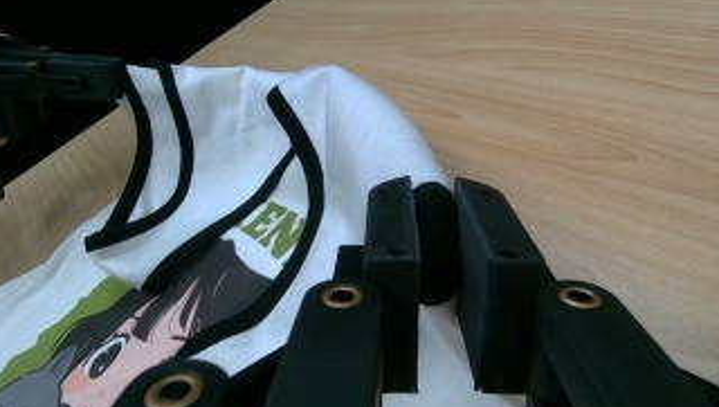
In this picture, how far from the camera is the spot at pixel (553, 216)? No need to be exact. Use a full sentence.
Seen from the camera, the spot at pixel (553, 216) lies at a depth of 8 inches.

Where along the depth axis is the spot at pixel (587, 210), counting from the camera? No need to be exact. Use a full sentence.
The depth of the spot at pixel (587, 210) is 8 inches.

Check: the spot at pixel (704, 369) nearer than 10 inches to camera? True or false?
true

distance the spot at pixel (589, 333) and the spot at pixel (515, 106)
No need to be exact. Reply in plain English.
Straight-line distance, the spot at pixel (589, 333) to the spot at pixel (515, 106): 9 inches.

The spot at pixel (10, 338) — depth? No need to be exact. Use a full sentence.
The range from the camera to the spot at pixel (10, 338) is 12 inches.

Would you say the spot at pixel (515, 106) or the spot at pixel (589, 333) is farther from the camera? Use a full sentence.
Seen from the camera, of the spot at pixel (515, 106) and the spot at pixel (589, 333) the further one is the spot at pixel (515, 106).

